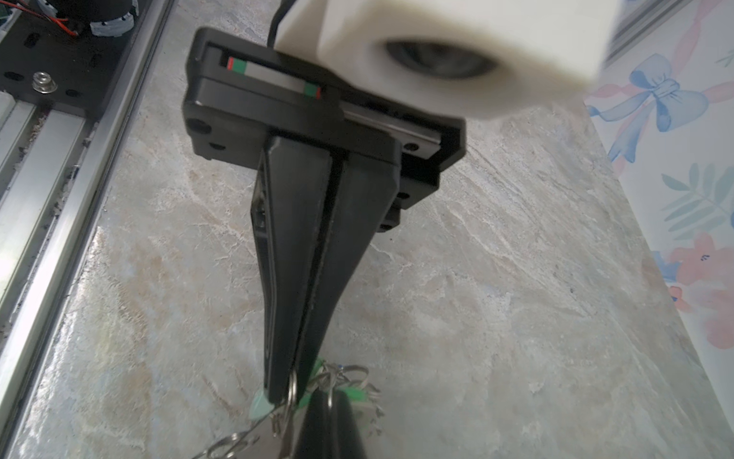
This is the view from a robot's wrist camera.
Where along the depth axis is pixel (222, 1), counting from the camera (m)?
0.328 metres
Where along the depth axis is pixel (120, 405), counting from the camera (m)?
0.166 metres
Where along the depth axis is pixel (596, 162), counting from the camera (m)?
0.600 metres
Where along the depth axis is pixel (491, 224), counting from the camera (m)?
0.392 metres
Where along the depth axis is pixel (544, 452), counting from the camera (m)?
0.298 metres
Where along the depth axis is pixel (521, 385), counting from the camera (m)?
0.316 metres
